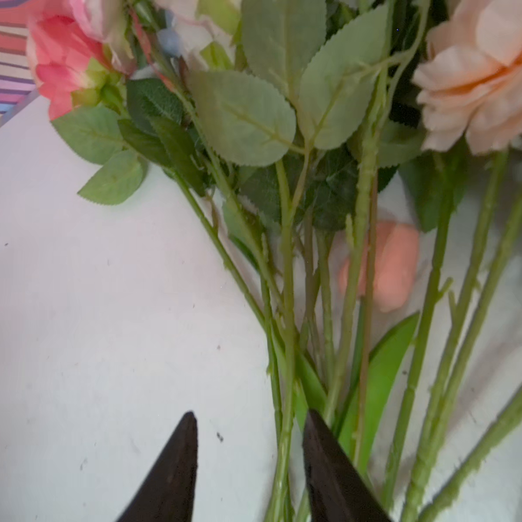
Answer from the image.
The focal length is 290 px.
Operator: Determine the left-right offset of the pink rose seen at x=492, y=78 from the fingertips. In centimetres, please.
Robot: right 9.1 cm
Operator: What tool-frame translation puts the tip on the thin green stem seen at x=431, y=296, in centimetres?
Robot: right 9.4 cm, up 0.7 cm and forward 5.9 cm
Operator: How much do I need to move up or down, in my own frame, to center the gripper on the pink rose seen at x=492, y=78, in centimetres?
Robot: up 9.5 cm
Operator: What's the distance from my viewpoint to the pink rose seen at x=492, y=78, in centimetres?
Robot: 10.5 cm
